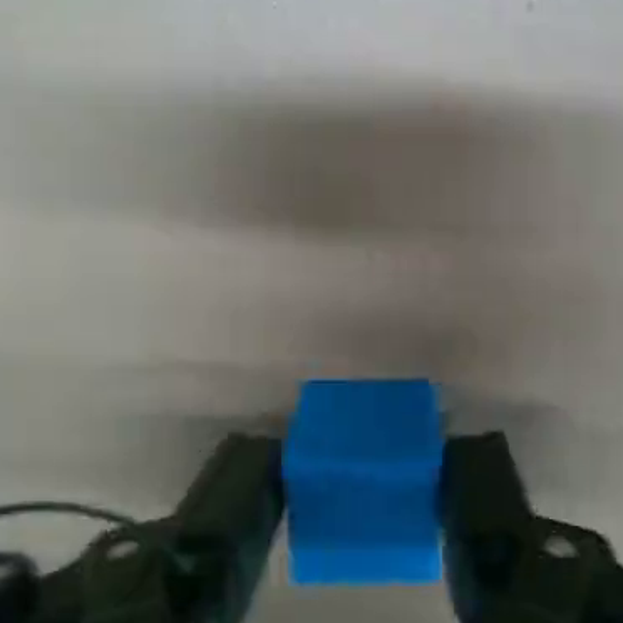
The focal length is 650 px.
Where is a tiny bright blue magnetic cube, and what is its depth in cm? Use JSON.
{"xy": [364, 478], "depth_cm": 13.0}
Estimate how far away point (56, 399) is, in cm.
17.1
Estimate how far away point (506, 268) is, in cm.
16.2
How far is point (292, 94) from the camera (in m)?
0.147
